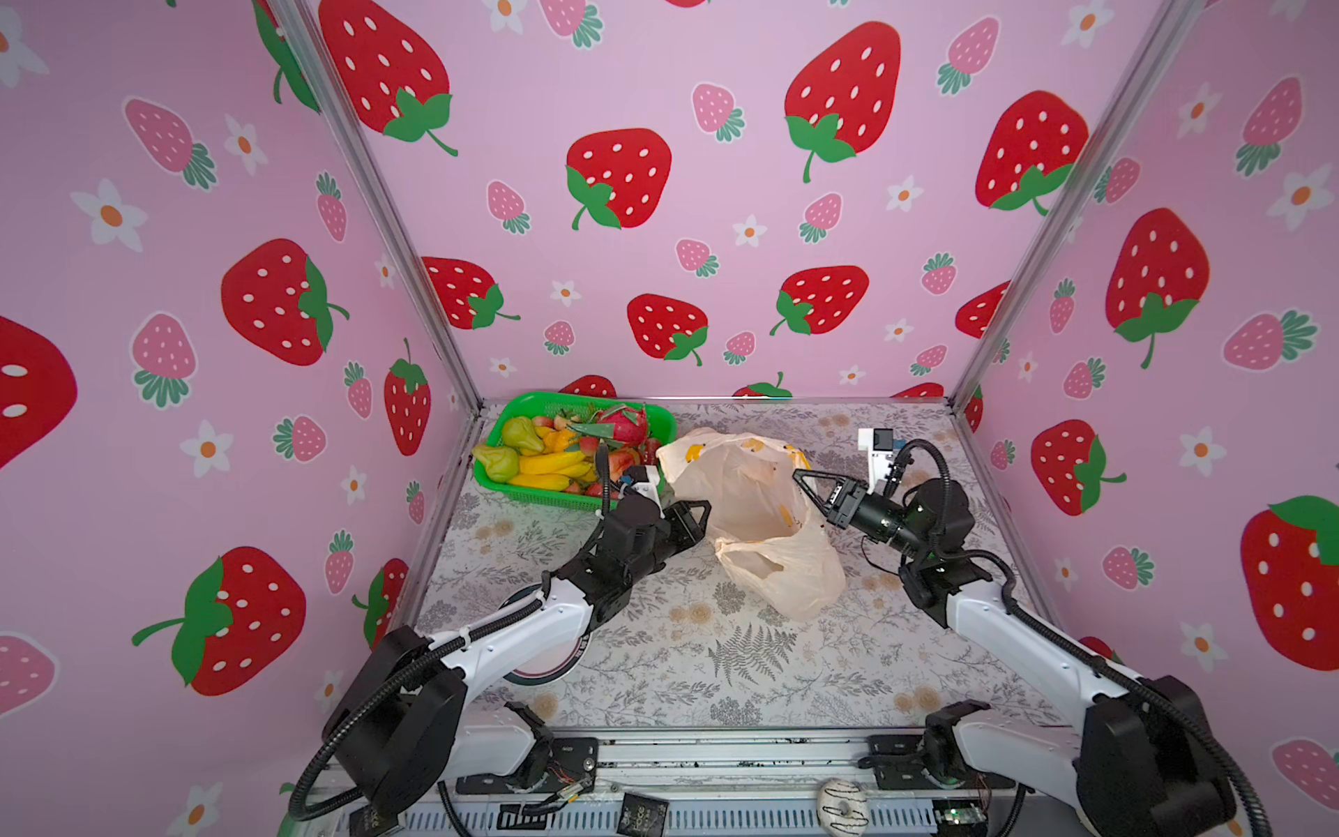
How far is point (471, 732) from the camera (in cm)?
52.3
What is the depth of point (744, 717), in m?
0.800
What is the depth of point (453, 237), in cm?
95.5
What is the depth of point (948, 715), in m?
0.668
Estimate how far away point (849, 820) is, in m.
0.688
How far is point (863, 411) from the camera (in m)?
1.233
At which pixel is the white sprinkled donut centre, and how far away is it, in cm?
(842, 803), 70.6 cm
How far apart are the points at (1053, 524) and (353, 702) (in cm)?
110.1
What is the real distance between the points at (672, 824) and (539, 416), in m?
0.788
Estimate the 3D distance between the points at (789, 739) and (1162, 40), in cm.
114.3
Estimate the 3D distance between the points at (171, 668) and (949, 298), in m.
1.334
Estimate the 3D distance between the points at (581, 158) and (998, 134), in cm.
68.6
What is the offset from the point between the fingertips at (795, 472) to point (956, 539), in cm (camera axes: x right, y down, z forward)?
16.6, 7.5, -13.5
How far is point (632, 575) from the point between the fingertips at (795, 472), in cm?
27.8
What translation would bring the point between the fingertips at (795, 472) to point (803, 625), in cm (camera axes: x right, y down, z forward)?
4.4, 27.4, 14.4
